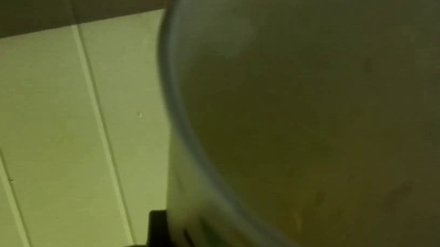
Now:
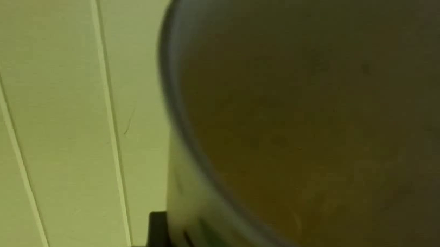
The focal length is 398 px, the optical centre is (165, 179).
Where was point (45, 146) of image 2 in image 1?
out of view
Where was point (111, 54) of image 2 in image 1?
[136, 193]
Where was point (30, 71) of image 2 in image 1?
[62, 219]
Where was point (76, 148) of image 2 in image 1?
out of view
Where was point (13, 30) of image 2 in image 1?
[46, 185]
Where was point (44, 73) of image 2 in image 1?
[76, 220]
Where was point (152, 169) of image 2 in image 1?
out of view
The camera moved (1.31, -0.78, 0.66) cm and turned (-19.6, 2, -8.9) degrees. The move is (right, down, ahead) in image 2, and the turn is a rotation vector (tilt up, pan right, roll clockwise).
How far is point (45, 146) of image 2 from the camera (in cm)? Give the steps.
Same point in image 1: out of view, so can't triangulate
Estimated depth ≈ 33.5 cm
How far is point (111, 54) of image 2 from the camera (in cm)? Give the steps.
Same point in image 1: (136, 193)
Lens distortion: small
Corrected for the turn = (136, 193) rotated by (19.6, -2, 8.9) degrees = (129, 47)
Disparity in x = 129 - 111 = 18 px
Pixels from centre = 129 - 165 = -36 px
Depth = (focal length · move right - pixels from centre · move ahead) / disparity = (398 · 1.31 - (-36) · 0.66) / 18 = (521.38 - (-23.76)) / 18 = 545.14 / 18 = 30.3 cm
